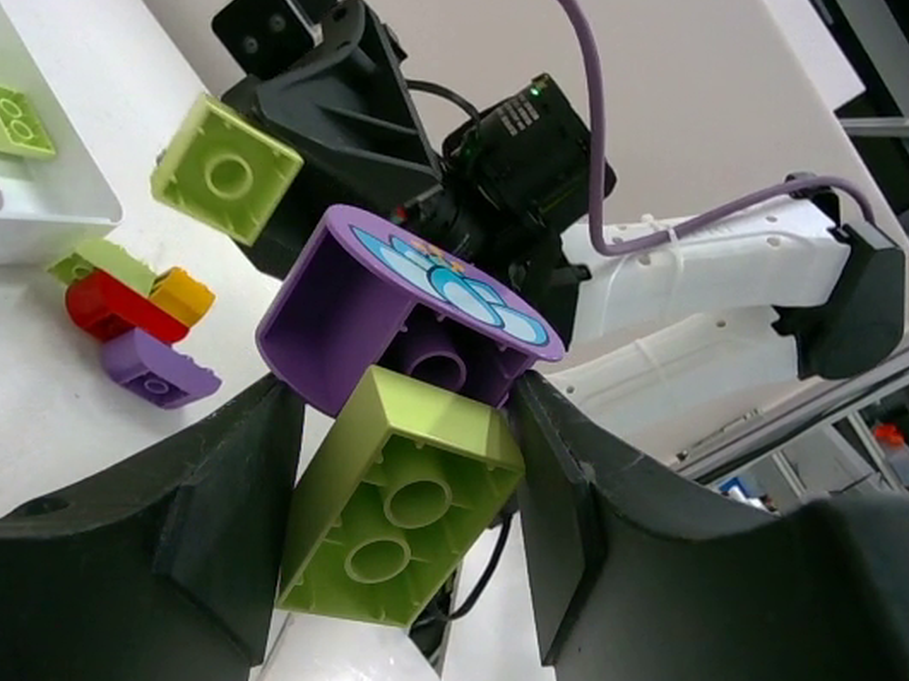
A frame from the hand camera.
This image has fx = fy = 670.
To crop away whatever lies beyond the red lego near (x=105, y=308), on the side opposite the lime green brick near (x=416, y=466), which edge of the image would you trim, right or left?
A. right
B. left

B

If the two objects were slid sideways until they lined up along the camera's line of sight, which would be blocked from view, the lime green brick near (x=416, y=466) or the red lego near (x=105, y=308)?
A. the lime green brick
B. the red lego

B

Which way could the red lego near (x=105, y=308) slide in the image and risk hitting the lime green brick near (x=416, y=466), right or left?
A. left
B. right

B

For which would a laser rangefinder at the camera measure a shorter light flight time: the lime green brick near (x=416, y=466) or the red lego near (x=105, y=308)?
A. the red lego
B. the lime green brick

B

